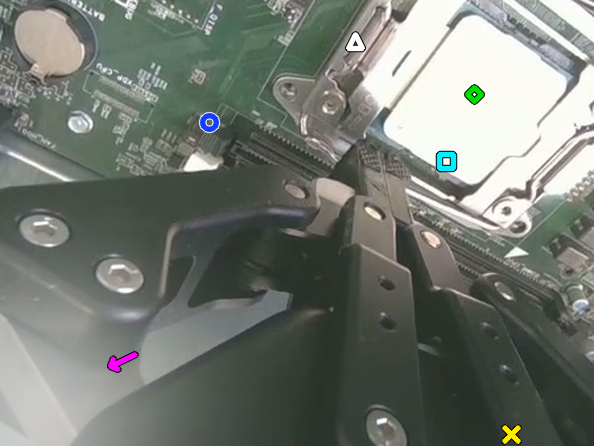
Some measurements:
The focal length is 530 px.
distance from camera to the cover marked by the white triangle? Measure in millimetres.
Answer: 144 millimeters
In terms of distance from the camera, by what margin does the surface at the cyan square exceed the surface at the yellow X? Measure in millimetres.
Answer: 91 millimeters
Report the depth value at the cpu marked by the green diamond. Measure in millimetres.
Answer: 147 millimeters
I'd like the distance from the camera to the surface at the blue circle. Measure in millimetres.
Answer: 169 millimeters
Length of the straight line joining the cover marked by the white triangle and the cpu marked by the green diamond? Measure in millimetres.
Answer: 37 millimeters
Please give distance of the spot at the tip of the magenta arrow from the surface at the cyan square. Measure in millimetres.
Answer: 120 millimeters
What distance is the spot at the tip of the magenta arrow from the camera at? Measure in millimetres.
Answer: 72 millimeters
